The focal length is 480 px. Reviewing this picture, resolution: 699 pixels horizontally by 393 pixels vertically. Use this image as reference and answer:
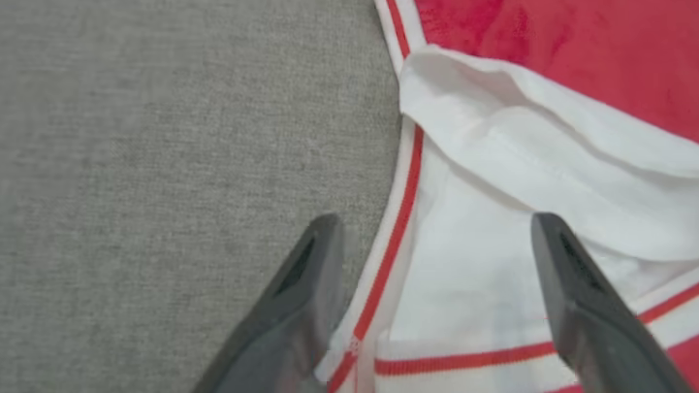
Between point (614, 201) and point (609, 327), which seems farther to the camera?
point (614, 201)

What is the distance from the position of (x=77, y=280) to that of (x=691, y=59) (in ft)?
0.784

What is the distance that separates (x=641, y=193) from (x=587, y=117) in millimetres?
30

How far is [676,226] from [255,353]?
131mm

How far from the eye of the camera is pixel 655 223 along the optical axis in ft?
0.441

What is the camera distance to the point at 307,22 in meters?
0.191

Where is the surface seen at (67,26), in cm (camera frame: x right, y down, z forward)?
(-9.9, -6.1, 18.9)

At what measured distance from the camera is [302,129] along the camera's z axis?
16.9 cm

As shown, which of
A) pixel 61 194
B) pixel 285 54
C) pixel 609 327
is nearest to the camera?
pixel 609 327

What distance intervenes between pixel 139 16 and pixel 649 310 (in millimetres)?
203

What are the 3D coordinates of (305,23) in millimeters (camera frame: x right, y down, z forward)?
(-16, -67, 191)

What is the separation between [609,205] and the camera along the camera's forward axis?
0.137 m

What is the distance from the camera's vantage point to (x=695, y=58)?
0.590 ft

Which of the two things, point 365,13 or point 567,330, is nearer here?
point 567,330

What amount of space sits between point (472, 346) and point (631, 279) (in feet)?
0.183

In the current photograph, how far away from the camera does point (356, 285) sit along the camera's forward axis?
145 millimetres

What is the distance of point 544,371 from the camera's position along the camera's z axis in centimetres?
12.3

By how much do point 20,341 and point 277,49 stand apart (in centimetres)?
11.8

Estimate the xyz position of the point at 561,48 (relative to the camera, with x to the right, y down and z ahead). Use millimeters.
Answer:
(84, -60, 176)

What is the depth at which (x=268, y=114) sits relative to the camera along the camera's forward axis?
17.2cm

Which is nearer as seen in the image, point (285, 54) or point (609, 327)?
point (609, 327)

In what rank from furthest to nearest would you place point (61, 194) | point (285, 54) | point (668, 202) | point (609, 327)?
1. point (285, 54)
2. point (61, 194)
3. point (668, 202)
4. point (609, 327)

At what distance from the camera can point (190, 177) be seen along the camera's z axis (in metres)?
0.162
